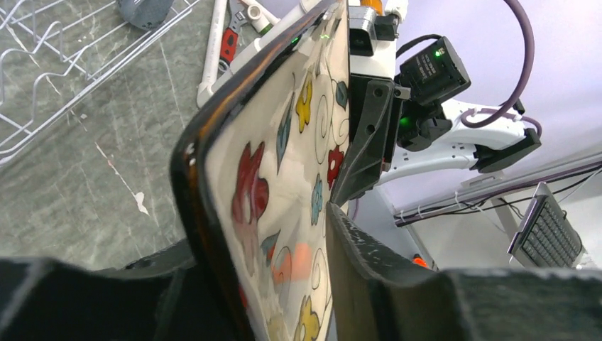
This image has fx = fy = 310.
The forward distance from the fingertips along the gripper's pointing direction to the dish rack at [57, 57] is 11.2 inches.
To be in line with the dish rack at [57, 57], the fingertips should slide 12.5 inches left.
